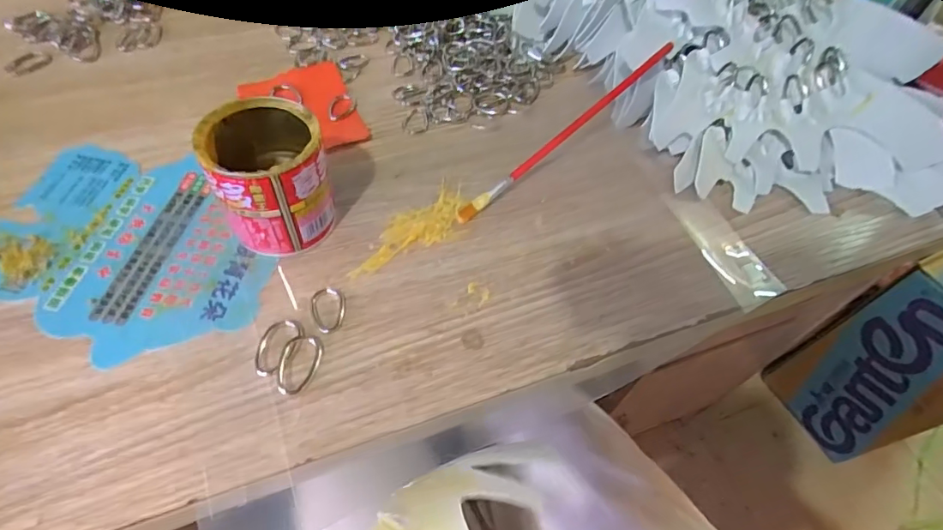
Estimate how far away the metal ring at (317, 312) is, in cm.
28.9
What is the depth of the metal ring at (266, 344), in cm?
27.2
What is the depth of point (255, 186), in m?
0.266
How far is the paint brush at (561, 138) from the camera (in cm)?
34.5
